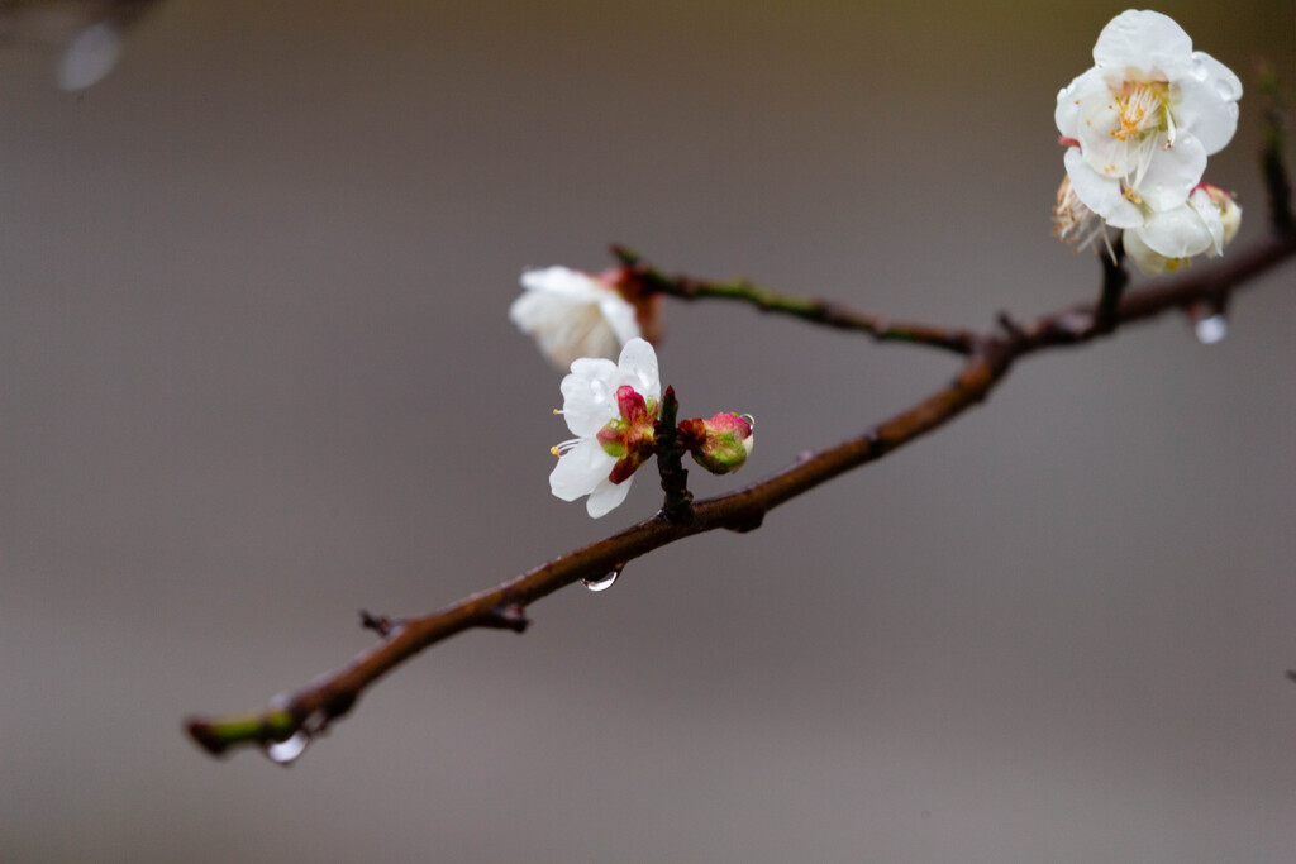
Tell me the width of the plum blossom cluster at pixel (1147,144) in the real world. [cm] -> Around 2.1 cm.
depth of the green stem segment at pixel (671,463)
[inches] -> Around 5.6 in.
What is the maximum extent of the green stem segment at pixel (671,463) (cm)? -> Around 1.6 cm.
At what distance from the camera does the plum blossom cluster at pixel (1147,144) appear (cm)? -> Around 15.6 cm.
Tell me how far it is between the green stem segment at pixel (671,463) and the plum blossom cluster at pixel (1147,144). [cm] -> Around 7.5 cm.
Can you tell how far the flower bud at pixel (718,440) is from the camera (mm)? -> Around 151 mm.
